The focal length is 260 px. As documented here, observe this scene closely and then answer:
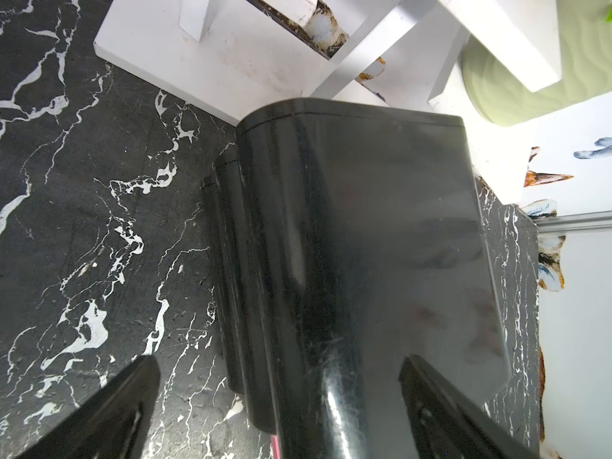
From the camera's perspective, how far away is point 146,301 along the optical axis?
0.777 feet

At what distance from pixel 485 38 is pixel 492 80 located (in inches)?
3.85

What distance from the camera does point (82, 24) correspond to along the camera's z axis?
0.746ft

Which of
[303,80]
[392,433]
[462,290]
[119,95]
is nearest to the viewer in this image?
[392,433]

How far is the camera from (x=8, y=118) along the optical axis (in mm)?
193

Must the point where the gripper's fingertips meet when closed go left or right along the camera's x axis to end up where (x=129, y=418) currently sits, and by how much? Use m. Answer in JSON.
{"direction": "left", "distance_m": 0.047}

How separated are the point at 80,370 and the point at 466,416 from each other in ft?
0.918

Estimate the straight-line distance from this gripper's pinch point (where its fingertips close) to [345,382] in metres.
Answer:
0.052

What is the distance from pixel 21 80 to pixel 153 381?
283 mm

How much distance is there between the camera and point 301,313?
13.5 cm

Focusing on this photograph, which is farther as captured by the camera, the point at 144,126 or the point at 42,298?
the point at 144,126

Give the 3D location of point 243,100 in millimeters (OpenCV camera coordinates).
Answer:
(-76, -145, 297)

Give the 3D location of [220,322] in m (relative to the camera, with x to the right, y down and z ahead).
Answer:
(-0.090, 0.090, 0.262)

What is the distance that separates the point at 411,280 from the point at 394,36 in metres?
0.200

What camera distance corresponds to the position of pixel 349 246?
0.139 metres

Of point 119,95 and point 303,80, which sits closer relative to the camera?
point 119,95

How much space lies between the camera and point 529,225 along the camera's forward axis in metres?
0.713

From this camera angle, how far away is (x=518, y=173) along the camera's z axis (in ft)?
1.007

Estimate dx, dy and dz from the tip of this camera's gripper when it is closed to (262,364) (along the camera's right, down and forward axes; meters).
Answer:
(-0.022, 0.042, 0.088)

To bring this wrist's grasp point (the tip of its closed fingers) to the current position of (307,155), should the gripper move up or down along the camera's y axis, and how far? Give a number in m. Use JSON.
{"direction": "up", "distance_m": 0.085}

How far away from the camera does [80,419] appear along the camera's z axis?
0.192 ft

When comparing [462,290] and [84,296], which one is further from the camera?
[84,296]

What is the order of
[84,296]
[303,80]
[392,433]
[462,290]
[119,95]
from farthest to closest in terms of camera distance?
[303,80] > [119,95] > [84,296] > [462,290] > [392,433]

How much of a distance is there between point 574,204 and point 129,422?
0.911 meters

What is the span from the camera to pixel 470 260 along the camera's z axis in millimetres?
193

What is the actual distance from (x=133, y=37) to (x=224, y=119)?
4.40 inches

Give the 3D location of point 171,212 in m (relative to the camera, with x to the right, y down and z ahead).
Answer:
(-0.142, -0.016, 0.256)
